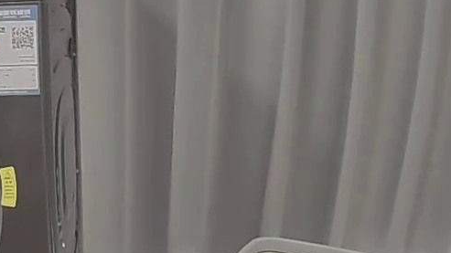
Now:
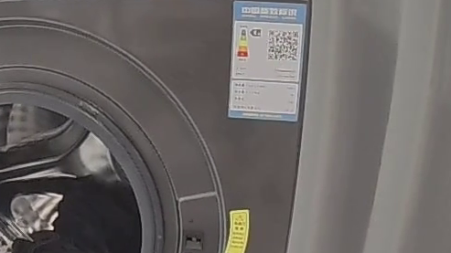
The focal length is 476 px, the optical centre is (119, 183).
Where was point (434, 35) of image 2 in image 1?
[216, 19]
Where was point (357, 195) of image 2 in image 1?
[159, 161]
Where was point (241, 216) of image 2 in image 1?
[9, 172]
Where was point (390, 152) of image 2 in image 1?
[182, 122]
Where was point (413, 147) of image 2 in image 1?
[205, 116]
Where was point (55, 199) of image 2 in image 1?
out of view
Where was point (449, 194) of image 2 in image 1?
[243, 154]
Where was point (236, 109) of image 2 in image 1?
out of view
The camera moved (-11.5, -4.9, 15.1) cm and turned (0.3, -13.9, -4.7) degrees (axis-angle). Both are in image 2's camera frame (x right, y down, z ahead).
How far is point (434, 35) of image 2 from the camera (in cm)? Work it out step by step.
In image 1: (216, 19)
Lens distortion: too large to triangulate
Estimated depth: about 76.8 cm
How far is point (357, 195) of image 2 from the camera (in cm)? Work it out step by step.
In image 1: (159, 161)
Lens distortion: too large to triangulate
Estimated depth: about 87.6 cm
